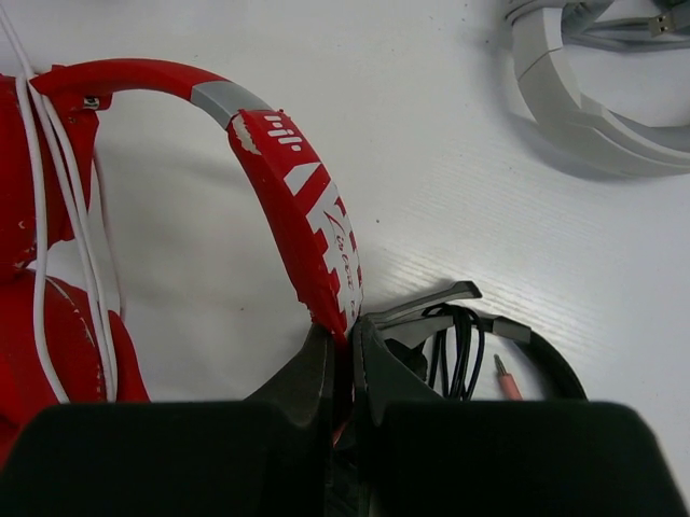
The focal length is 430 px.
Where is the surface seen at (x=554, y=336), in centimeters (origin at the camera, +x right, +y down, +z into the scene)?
(14.0, 5.1, 29.3)

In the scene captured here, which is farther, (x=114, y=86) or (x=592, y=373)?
(x=592, y=373)

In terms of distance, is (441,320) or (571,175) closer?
(441,320)

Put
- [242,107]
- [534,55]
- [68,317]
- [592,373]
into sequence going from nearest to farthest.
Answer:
[242,107]
[68,317]
[534,55]
[592,373]

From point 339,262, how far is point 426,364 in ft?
0.498

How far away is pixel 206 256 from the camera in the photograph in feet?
0.999

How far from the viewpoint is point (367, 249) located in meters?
0.300

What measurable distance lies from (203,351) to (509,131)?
0.268 m

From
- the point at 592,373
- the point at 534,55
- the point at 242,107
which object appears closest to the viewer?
the point at 242,107

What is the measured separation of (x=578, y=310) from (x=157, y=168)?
317 millimetres

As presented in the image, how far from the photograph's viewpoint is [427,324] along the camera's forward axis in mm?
257

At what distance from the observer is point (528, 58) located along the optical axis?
0.250 m

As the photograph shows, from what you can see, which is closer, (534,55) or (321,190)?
(321,190)

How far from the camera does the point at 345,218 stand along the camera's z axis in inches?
5.20

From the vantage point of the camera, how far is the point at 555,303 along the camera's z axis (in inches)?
11.56

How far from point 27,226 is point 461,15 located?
299mm

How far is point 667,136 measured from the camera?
0.238 m

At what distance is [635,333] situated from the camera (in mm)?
291

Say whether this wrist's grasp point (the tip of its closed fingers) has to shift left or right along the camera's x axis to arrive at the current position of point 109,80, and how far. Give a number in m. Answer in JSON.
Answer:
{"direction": "left", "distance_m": 0.070}

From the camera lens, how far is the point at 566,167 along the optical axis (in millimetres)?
297

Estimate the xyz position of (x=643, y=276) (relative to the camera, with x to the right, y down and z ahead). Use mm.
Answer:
(202, 9, 292)

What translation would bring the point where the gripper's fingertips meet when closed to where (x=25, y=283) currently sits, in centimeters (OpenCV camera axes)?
(-12.5, -1.4, 1.5)

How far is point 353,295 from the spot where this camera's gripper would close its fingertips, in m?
0.023

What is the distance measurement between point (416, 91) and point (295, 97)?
0.286ft

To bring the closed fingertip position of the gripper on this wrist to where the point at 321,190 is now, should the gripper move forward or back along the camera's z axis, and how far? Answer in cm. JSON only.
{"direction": "back", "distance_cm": 2.6}

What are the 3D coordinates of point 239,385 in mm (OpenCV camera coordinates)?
(-80, 86, 300)

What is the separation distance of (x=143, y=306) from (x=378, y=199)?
18.6cm
